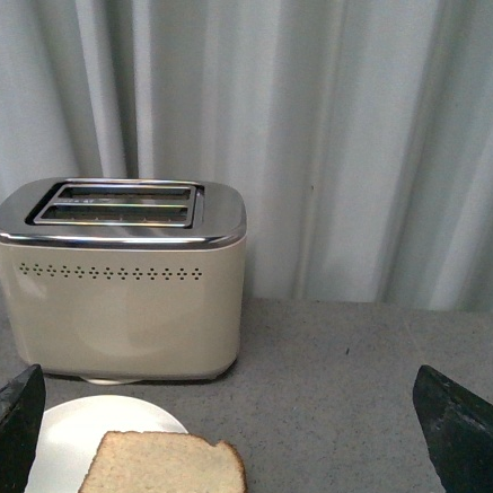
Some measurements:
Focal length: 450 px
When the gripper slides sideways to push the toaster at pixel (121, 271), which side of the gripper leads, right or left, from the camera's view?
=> Left.
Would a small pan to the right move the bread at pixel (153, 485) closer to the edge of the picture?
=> Yes.
